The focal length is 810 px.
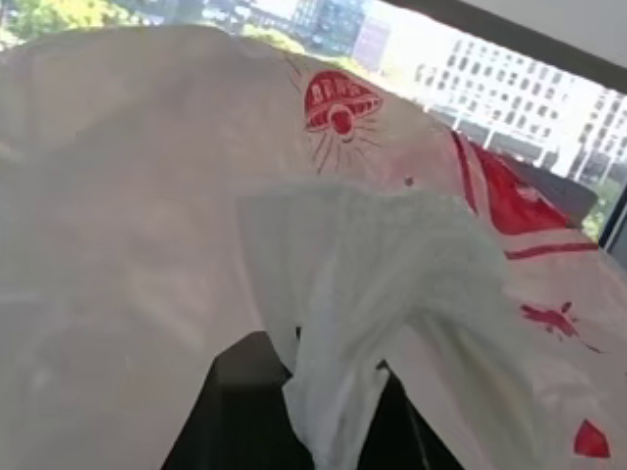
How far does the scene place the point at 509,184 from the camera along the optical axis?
0.201 m

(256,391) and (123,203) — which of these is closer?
(256,391)

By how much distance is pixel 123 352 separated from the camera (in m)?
0.118

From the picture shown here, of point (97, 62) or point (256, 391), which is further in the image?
point (97, 62)

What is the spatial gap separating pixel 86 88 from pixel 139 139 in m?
0.022

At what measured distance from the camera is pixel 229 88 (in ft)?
0.577

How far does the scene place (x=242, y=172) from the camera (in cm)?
16.0

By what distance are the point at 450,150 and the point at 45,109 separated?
9.3 cm

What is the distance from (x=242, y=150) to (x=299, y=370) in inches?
3.80

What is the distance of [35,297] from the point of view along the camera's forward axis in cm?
12.6

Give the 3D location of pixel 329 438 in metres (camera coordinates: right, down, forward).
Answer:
(0.001, 0.017, 0.069)

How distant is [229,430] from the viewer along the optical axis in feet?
0.223

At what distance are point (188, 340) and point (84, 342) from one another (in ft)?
0.052

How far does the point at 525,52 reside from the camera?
0.851 meters

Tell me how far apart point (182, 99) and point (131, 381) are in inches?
2.88

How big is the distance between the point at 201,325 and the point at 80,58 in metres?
0.084

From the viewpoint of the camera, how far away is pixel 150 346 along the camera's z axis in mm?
119

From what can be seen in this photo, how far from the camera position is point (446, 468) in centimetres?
6.9

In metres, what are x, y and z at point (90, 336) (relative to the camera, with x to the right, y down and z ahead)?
(-0.034, 0.015, 0.120)

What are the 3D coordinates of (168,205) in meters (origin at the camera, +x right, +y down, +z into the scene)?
(-0.026, -0.005, 0.146)
